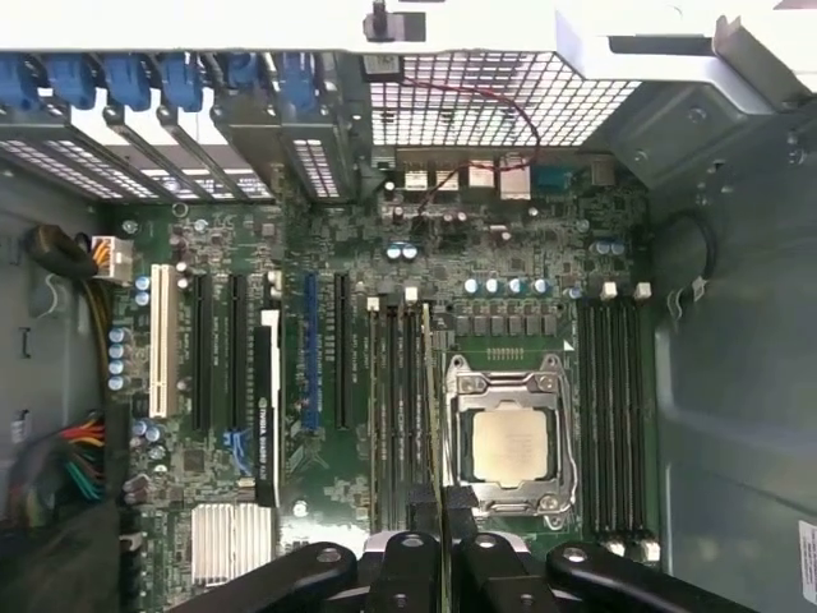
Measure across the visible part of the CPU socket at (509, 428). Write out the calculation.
True span ≈ 8.2 cm
Endpoints: (509, 372), (511, 514)
Span in pixels = sqrt((511 - 509)^2 + (514 - 372)^2) = 142 px
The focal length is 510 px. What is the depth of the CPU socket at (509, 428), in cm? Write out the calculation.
Distance from the camera = focal length * true span / span in pixels = 510 * 8.2 / 142 = 29.5 cm
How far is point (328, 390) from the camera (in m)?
0.295
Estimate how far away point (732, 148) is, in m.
0.206
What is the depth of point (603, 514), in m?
0.294
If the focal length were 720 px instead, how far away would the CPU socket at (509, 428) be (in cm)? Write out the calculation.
Distance from the camera = focal length * true span / span in pixels = 720 * 8.2 / 142 = 41.6 cm
